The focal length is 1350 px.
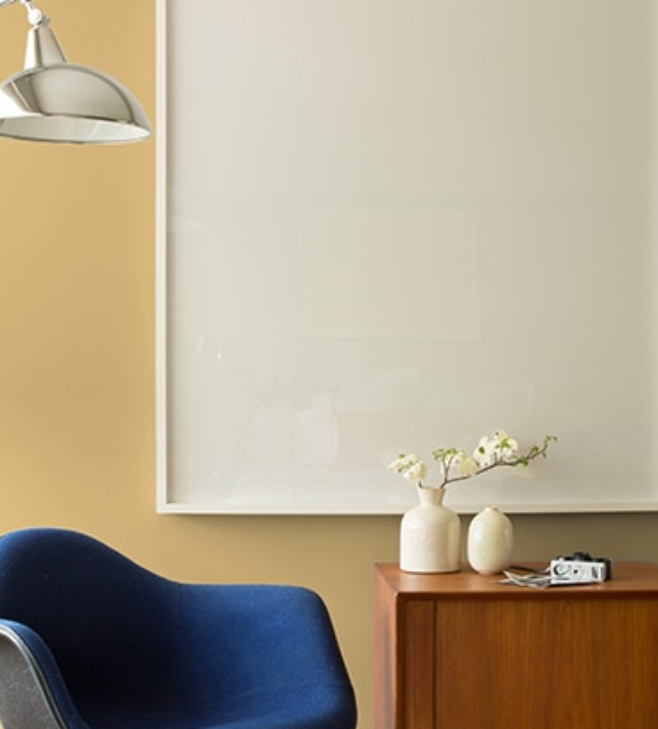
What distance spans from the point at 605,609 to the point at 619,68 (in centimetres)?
138

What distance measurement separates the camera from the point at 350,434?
10.9 feet

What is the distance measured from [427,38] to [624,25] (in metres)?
0.49

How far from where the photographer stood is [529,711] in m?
2.82

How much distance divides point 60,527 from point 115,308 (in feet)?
1.84

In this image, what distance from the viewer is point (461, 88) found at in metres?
3.37

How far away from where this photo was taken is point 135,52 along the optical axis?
3.37m

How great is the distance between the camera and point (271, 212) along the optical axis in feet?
11.0

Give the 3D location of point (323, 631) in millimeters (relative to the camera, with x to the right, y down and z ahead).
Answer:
(-12, 564, 2841)

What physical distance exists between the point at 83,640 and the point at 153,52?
1.46 metres

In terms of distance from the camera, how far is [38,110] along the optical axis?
2.54 meters

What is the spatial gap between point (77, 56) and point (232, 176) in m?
0.49

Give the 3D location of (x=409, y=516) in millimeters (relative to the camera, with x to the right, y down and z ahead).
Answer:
(184, 349, 3088)

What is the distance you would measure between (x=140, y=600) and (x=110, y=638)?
0.11 metres

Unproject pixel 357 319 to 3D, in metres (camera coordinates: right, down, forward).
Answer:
(0.07, -0.11, 3.34)

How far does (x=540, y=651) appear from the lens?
9.26 feet

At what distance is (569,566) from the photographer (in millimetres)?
2935

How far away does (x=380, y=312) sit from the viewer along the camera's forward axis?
3.35 meters
